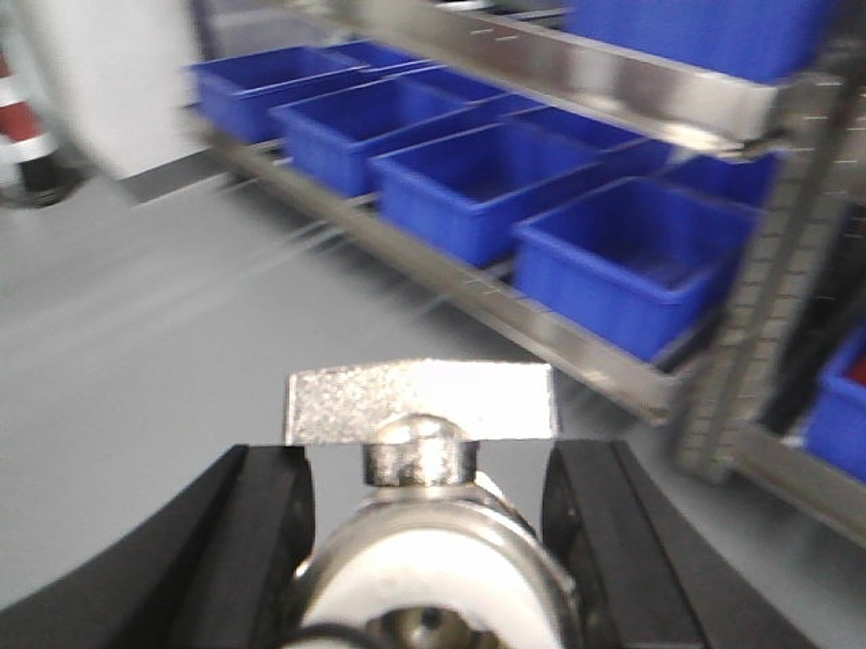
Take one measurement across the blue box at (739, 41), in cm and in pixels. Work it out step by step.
Physical span ≈ 27.7 cm
Opposite edges: (604, 41), (820, 41)
Span in the image = 820 - 604 = 216 px
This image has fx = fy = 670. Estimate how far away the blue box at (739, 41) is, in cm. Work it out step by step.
Distance from the camera = focal length × physical span / span in the image = 670 × 27.7 / 216 = 85.9 cm
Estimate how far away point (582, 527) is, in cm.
9.6
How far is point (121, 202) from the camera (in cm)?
242.5
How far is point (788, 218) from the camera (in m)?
0.930
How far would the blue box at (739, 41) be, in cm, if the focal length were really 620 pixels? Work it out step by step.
Distance from the camera = focal length × physical span / span in the image = 620 × 27.7 / 216 = 79.5 cm
